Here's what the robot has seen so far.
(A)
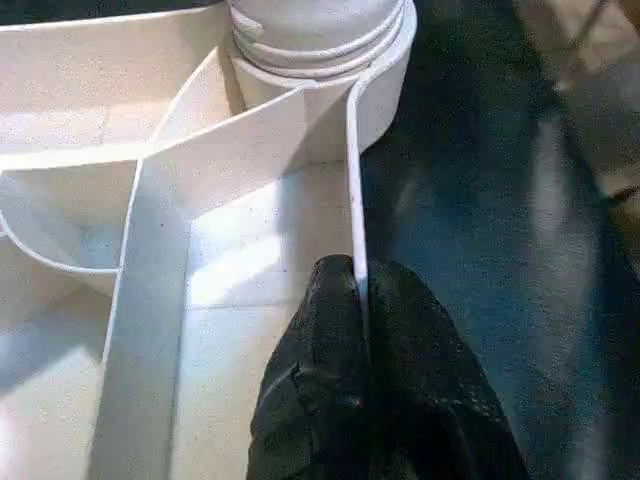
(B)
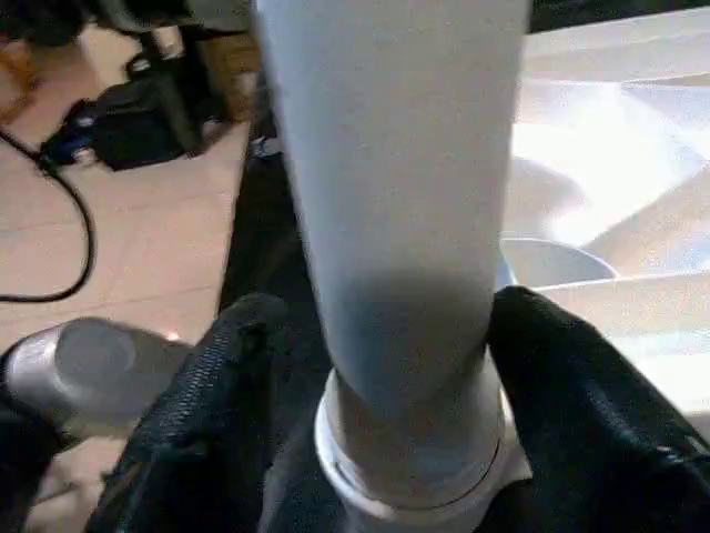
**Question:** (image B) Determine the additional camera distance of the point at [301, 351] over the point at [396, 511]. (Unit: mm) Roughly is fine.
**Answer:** 122

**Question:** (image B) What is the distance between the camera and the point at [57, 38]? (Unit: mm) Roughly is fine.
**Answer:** 289

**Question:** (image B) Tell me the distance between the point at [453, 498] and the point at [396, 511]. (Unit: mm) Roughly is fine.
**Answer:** 12

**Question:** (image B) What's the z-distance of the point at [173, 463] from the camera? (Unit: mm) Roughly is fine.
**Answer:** 51

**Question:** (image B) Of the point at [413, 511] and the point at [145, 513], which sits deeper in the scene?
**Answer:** point at [413, 511]

